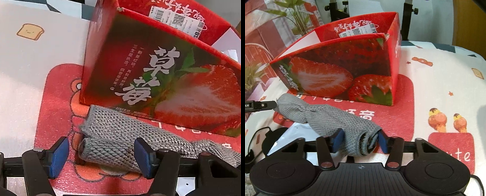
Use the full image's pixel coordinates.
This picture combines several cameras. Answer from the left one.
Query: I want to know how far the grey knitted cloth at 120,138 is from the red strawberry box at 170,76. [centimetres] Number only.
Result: 8.5
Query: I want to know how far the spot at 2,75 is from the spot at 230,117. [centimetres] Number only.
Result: 33.3
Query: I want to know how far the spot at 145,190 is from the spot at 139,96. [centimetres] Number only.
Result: 10.8
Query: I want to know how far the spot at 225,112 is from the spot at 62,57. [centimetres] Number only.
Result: 25.8
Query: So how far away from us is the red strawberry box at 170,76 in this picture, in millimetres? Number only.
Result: 203
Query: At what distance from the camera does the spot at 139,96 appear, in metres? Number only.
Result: 0.226
